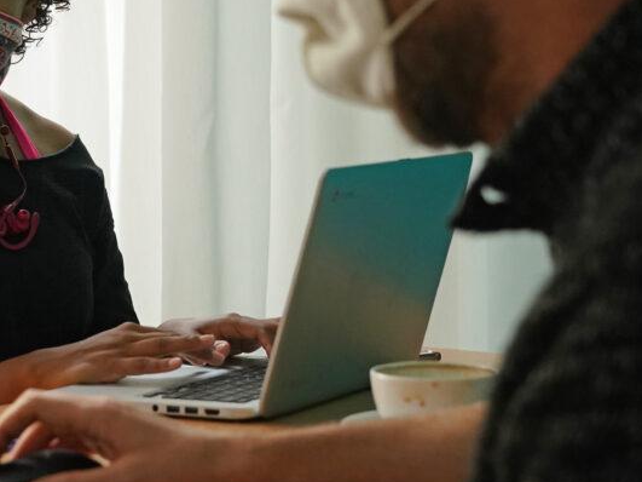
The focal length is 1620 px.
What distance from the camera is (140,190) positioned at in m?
2.66

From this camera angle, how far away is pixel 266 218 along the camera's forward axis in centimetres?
260

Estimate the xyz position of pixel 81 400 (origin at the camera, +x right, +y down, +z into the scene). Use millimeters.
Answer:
(-197, 131, 1321)

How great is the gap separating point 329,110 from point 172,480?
129 centimetres

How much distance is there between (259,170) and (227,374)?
30.5 inches

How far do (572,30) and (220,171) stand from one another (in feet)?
5.43

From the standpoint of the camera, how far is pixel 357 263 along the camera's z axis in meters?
1.69

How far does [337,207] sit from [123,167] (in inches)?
43.3

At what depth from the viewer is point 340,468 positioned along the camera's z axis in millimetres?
1340

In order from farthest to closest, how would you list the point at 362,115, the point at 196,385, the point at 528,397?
1. the point at 362,115
2. the point at 196,385
3. the point at 528,397

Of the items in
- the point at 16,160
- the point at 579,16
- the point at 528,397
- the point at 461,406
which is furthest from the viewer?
the point at 16,160

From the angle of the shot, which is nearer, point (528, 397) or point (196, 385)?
point (528, 397)

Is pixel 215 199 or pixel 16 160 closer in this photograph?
pixel 16 160

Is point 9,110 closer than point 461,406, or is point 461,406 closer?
point 461,406

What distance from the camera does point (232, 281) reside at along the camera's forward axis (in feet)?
8.59

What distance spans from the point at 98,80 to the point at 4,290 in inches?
30.1

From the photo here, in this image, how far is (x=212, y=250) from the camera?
8.57ft

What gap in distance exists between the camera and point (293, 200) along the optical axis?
8.32ft

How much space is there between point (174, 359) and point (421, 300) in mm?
294

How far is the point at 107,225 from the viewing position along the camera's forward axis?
224 cm

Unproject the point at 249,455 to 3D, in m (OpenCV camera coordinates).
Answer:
(-0.06, 0.18, 1.32)

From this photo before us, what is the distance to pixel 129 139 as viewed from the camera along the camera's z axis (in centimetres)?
264

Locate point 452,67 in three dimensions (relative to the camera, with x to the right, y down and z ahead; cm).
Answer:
(8, -11, 104)
